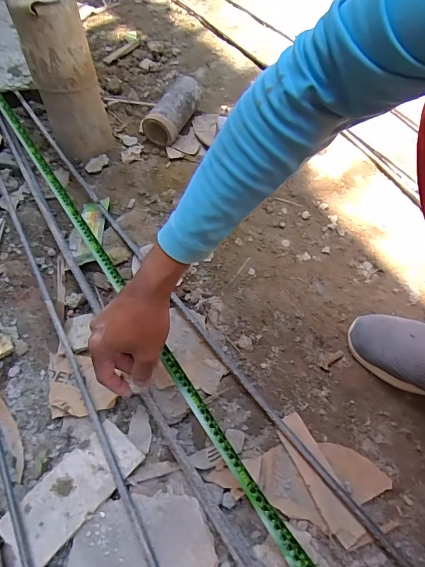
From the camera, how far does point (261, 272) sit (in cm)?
65.9

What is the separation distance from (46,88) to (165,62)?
0.53 metres

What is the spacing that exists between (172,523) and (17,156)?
75.6 centimetres

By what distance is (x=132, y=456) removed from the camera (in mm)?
490

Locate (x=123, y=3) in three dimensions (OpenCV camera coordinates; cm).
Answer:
(-32.2, -102.6, 136.2)

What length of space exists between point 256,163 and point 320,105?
68 millimetres

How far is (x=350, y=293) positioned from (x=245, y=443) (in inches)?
11.69

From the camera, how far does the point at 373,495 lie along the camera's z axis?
0.46 m

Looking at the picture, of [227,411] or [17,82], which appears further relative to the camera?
[17,82]

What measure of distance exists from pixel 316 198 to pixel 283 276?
0.20 m

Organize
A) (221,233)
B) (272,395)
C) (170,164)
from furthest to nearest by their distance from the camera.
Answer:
1. (170,164)
2. (272,395)
3. (221,233)

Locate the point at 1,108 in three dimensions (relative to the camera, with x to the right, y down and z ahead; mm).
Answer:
(-460, -386, 835)

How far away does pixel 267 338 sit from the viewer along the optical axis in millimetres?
586

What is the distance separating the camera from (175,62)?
3.639 feet

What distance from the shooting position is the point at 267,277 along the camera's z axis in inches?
25.74

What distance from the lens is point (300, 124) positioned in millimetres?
303

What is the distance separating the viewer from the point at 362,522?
0.44 m

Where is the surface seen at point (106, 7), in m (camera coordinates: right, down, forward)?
(-0.383, -1.004, 1.356)

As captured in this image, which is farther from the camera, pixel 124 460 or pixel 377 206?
pixel 377 206

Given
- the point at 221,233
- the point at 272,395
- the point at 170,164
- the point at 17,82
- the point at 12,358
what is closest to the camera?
the point at 221,233

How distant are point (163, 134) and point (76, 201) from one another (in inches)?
9.78

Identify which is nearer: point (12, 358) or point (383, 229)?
point (12, 358)

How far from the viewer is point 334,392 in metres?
0.53
